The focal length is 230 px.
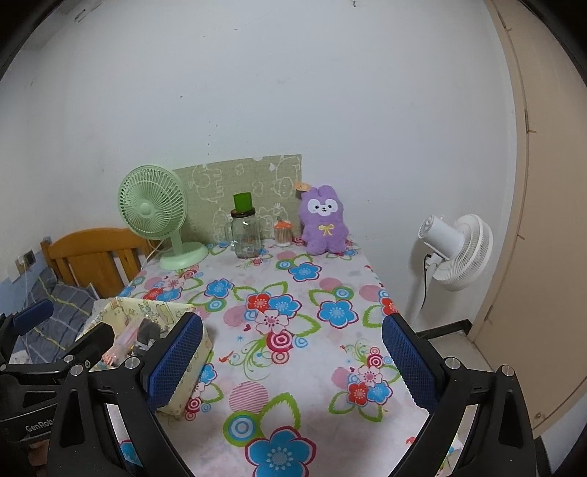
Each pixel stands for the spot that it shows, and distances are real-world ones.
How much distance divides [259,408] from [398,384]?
205mm

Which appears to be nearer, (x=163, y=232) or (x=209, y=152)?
(x=163, y=232)

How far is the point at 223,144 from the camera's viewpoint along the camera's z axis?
650 mm

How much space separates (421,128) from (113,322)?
103.6 centimetres

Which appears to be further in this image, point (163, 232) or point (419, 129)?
point (419, 129)

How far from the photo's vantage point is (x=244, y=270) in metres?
0.603

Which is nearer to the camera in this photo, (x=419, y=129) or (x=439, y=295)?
(x=419, y=129)

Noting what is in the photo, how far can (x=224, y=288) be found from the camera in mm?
529

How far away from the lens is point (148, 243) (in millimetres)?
736

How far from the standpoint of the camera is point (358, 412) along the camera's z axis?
23.6cm

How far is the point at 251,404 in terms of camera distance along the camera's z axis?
261mm

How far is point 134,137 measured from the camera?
599 mm

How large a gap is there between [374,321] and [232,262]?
1.400 ft

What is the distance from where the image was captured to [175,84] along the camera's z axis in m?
0.532

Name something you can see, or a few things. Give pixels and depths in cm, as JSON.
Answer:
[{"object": "pale wall", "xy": [294, 92], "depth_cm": 58.3}, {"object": "white fan", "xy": [455, 250], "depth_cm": 61.3}, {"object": "flowered cloth", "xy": [294, 294], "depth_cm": 49.6}]

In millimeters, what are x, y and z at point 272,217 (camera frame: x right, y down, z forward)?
(-65, -116, 764)

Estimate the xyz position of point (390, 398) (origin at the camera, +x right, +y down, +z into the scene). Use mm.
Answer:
(140, 207, 248)

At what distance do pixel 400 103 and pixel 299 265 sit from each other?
0.653 meters
